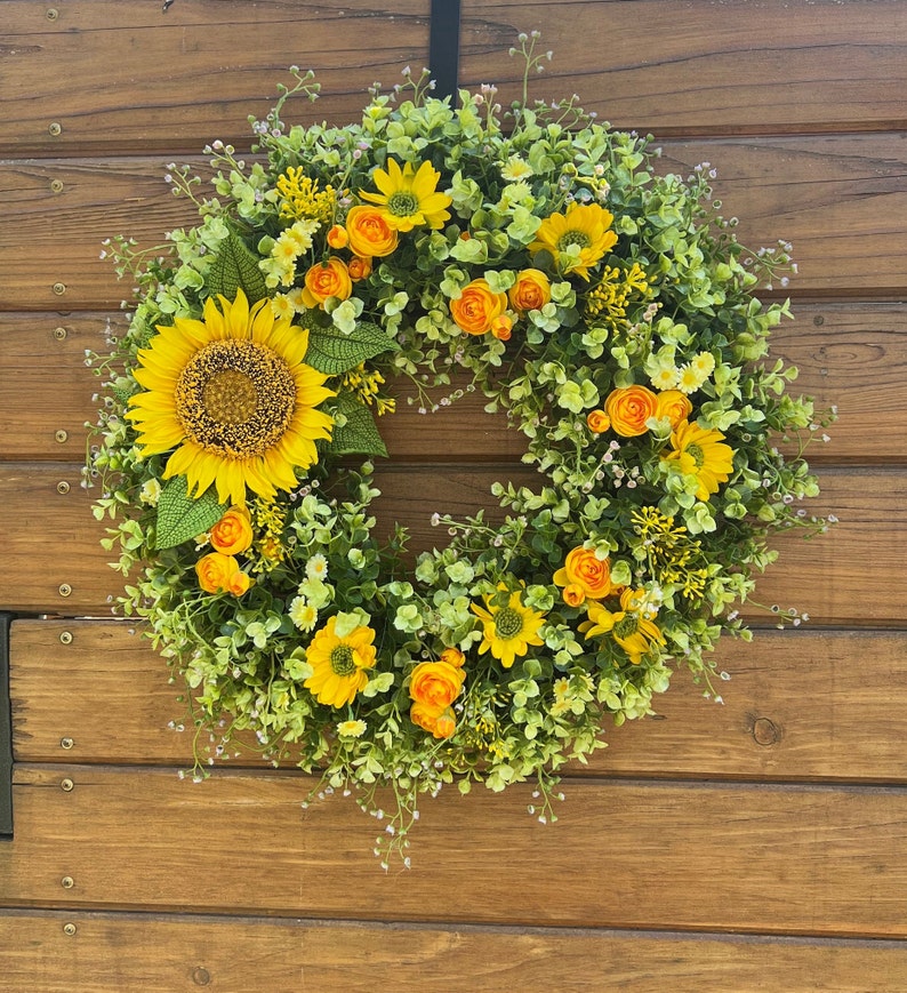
1. How wide does the large sunflower at (231, 400) measure?
168 millimetres.
2. Grasp planning: width of the orange rose bud at (585, 575)?
42 millimetres.
3. width of the wreath at (435, 326)?
611 millimetres.
4. What distance is the large sunflower at (231, 400) from the camera at?
1088 millimetres.
